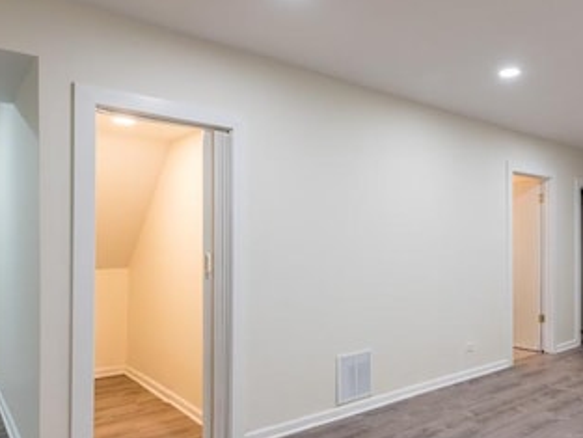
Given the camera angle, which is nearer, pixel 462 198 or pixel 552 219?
pixel 462 198

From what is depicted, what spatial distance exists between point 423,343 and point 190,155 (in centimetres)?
252

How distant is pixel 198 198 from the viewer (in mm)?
3908

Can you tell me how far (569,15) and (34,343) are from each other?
3278mm

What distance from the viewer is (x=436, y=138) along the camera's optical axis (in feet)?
14.3

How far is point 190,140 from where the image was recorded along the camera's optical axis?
164 inches

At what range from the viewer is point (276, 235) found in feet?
11.1

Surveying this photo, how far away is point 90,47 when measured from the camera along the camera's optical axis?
9.10 ft

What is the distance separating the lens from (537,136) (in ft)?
17.5

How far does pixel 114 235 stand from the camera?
5.05 m

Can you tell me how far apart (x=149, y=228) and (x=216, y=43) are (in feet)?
7.35

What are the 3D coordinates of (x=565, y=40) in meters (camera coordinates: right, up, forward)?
(1.66, 1.08, 2.78)

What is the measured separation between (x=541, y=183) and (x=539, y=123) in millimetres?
1037

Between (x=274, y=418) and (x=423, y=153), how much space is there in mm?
2458

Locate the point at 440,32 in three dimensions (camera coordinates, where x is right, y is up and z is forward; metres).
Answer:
(0.89, 1.10, 2.81)

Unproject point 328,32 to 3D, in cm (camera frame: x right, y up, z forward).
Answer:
(24, 109, 289)

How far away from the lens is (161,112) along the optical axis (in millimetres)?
2961

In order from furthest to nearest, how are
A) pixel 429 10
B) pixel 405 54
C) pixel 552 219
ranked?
pixel 552 219 → pixel 405 54 → pixel 429 10

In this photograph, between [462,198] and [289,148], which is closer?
[289,148]

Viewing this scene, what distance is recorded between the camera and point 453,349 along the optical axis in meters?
4.45

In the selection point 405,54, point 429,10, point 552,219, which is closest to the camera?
point 429,10

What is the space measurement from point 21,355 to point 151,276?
5.46 feet

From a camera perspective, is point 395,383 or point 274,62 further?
point 395,383
